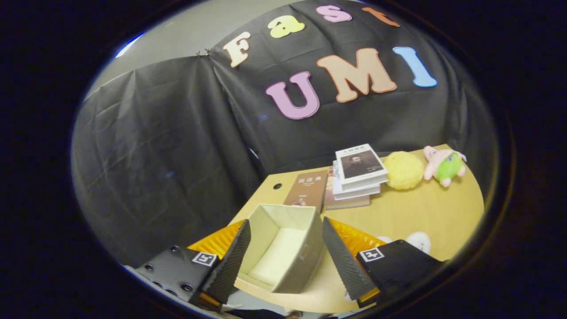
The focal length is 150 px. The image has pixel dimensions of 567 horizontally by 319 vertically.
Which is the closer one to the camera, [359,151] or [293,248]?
[293,248]

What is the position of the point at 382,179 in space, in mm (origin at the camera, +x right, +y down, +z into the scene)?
(328, 57, 419)

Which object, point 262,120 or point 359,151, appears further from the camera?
point 262,120

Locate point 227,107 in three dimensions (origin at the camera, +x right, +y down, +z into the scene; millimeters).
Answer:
(-436, -488, 931)

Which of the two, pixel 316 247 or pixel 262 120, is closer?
pixel 316 247

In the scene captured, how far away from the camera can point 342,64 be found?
1.776 ft

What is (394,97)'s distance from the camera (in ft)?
1.719

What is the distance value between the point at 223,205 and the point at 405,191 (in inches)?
39.24

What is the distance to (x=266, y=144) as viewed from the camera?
1.069 metres

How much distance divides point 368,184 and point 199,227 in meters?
0.920

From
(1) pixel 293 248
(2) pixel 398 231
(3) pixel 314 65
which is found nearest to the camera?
(2) pixel 398 231

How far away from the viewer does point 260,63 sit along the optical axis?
718 mm

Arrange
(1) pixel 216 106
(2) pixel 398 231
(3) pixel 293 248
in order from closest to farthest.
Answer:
(2) pixel 398 231 < (3) pixel 293 248 < (1) pixel 216 106

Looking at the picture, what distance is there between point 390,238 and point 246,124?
3.601 ft

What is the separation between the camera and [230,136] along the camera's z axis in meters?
0.949

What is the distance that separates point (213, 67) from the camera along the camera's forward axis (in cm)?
81.1

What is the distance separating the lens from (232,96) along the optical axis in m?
0.907

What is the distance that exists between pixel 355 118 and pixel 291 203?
621mm

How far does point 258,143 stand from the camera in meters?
1.048

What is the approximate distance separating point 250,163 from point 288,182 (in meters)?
0.374

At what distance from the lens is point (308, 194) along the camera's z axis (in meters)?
0.597

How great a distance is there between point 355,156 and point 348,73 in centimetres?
50.8

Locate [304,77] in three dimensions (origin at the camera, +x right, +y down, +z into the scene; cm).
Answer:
(10.4, -57.2, 68.4)
